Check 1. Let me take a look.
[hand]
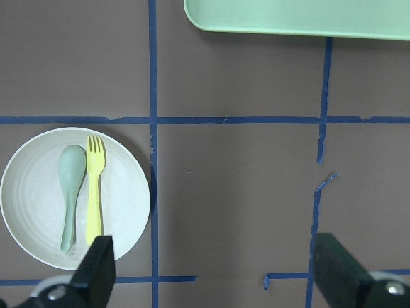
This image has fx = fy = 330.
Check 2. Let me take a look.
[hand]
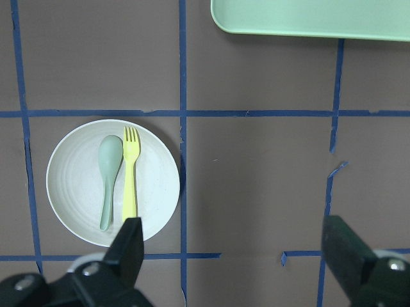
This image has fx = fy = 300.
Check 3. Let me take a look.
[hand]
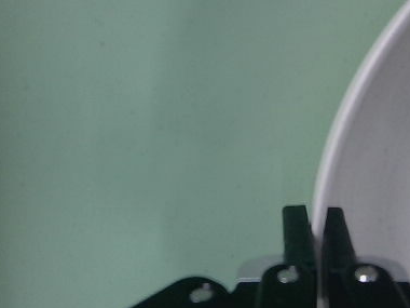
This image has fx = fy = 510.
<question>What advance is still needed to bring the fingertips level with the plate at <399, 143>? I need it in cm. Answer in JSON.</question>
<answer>{"answer_cm": 0.8}</answer>
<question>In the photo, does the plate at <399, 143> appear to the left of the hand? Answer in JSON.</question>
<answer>{"answer": false}</answer>
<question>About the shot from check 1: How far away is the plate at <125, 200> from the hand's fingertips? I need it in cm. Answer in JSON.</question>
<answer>{"answer_cm": 32.5}</answer>
